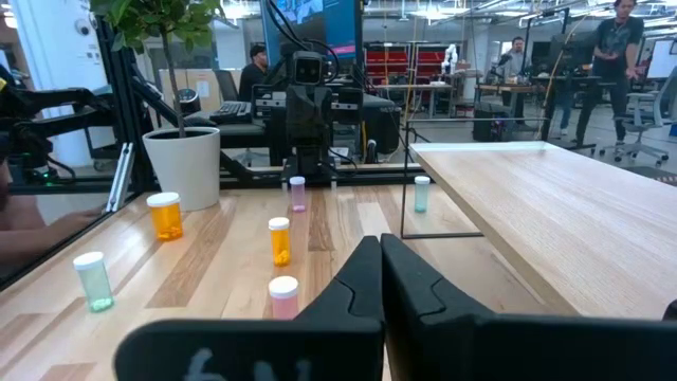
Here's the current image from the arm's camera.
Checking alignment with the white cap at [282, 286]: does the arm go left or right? left
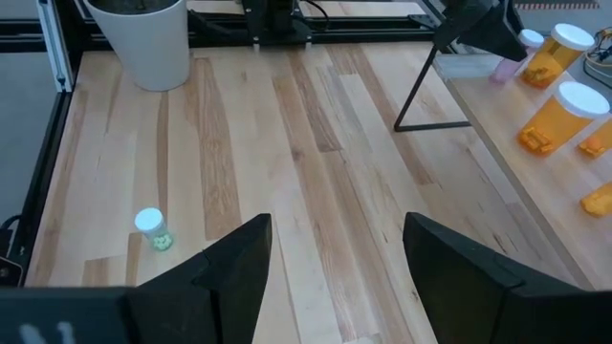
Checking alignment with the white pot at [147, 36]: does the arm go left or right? left
